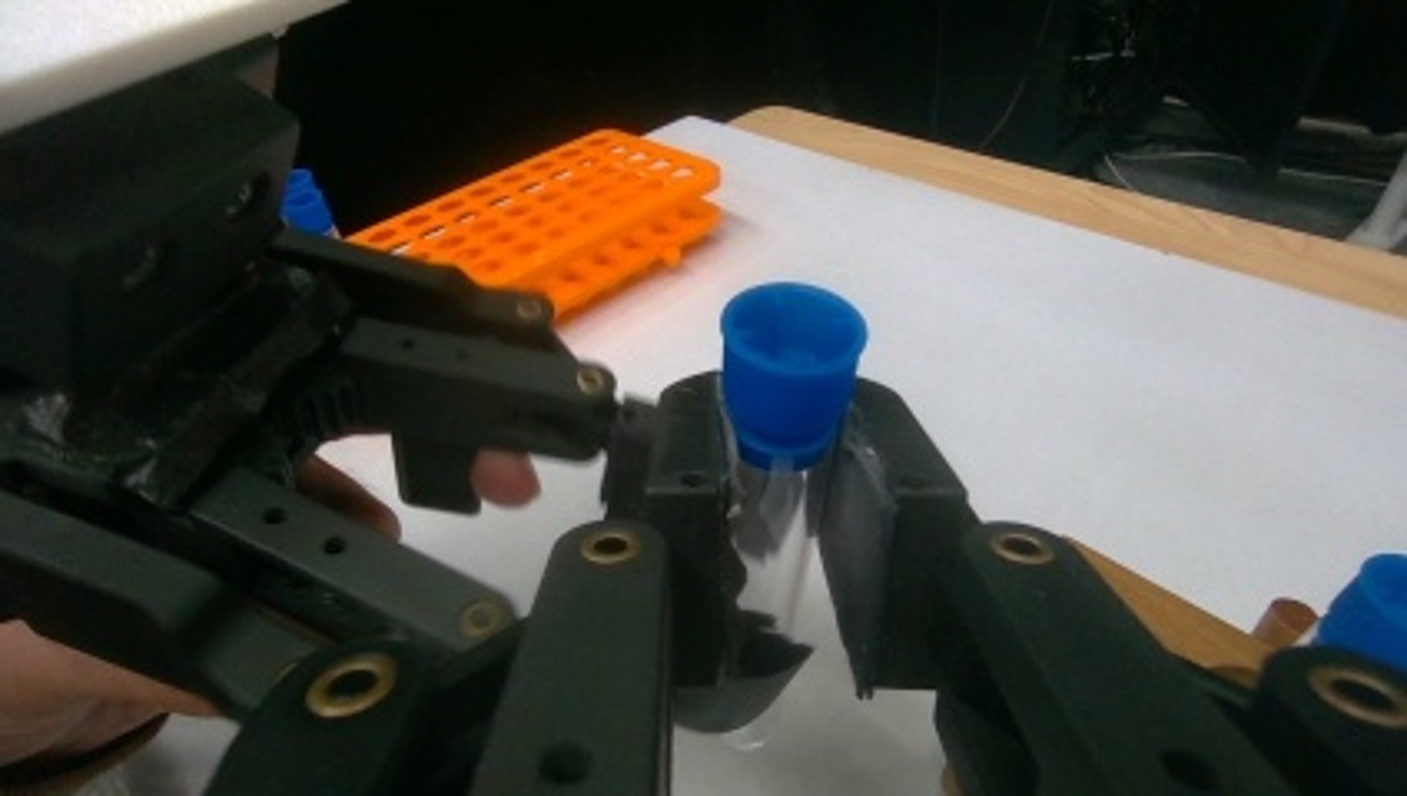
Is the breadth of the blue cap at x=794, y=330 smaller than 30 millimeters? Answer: yes
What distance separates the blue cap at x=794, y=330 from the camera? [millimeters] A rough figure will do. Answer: 72
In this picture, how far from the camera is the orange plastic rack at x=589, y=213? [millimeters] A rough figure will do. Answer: 406
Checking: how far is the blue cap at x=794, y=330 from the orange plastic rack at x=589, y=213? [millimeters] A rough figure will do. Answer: 356
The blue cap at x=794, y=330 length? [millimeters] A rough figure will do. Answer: 20
